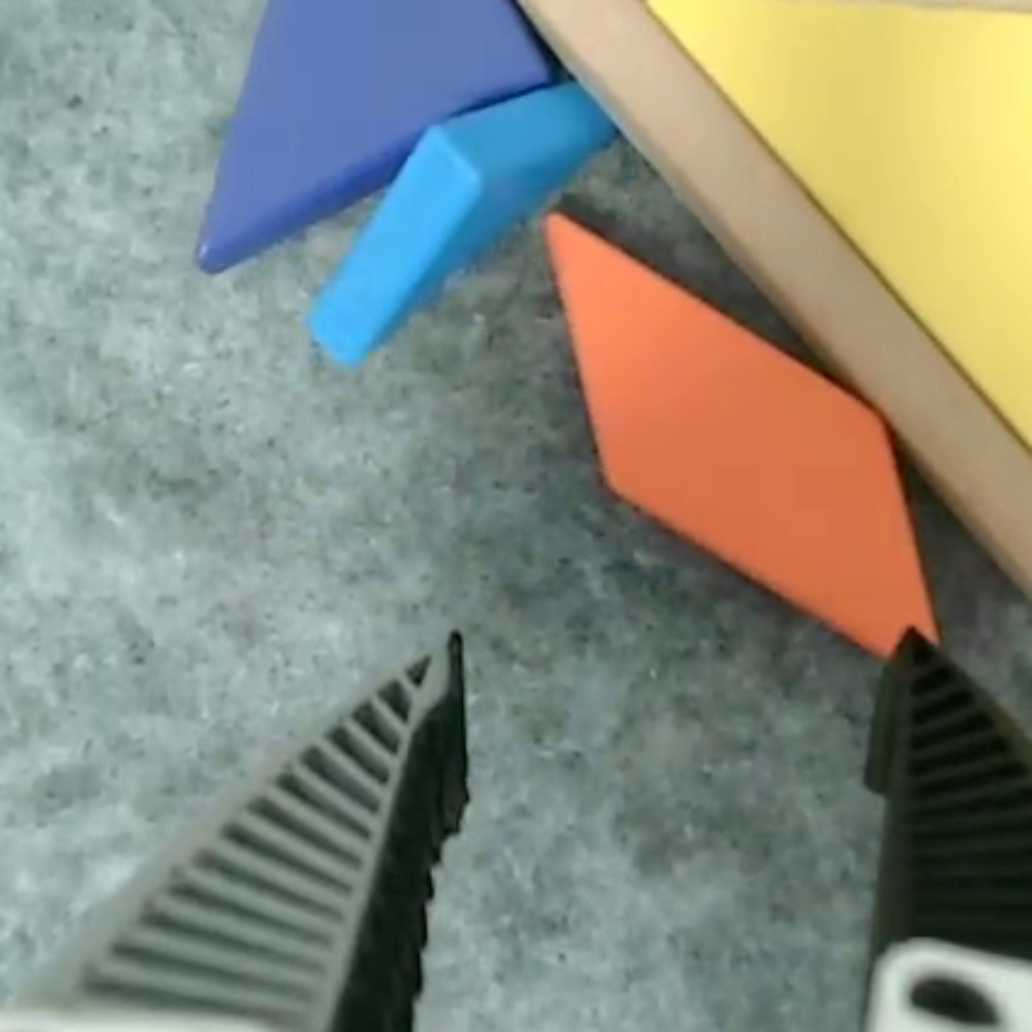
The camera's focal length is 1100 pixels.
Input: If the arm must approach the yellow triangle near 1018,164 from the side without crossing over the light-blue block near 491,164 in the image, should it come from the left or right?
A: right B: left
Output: A
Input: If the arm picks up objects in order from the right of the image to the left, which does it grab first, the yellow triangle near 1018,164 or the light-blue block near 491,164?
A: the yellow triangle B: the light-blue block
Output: A
